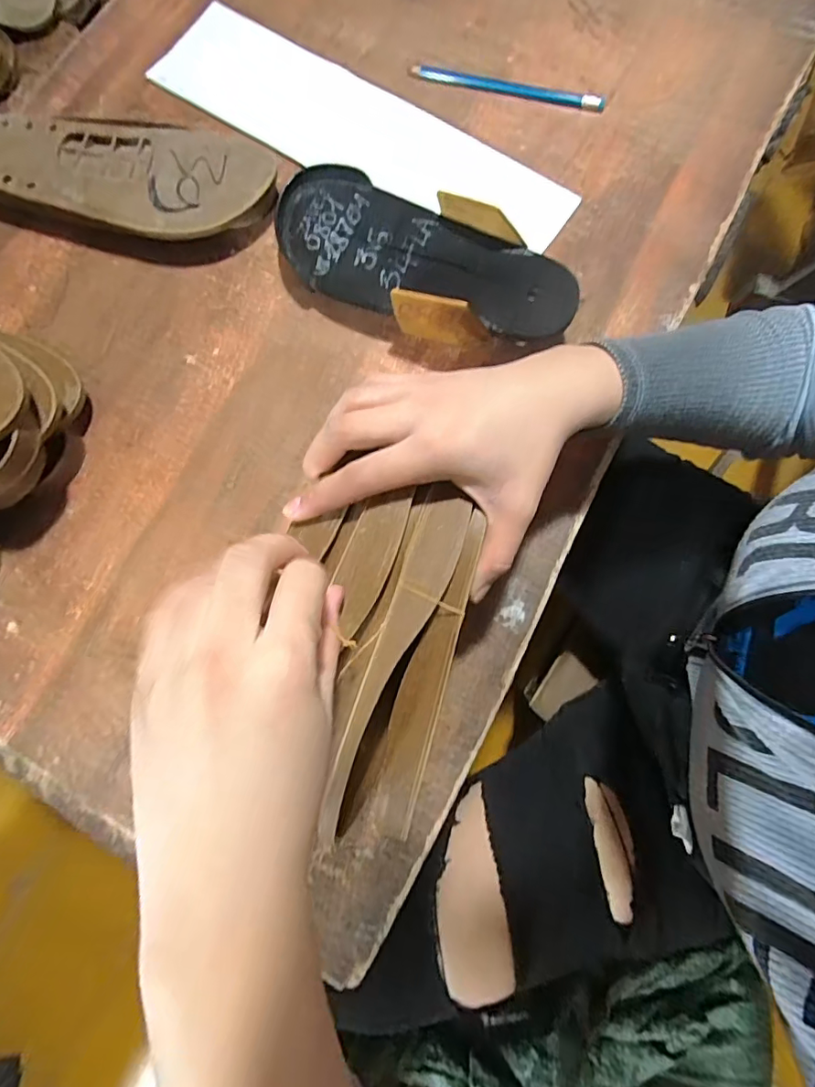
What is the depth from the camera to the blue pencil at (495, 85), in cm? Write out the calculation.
Edge pixels: (410, 71), (605, 105)
Real size parallel to the image plane ≈ 17.3 cm
Size in the image = √((605 − 410)² + (105 − 71)²) = 198 px
Focal length ≈ 510 px
Distance from the camera = focal length × real size / size in the image = 510 × 17.3 / 198 = 44.6 cm
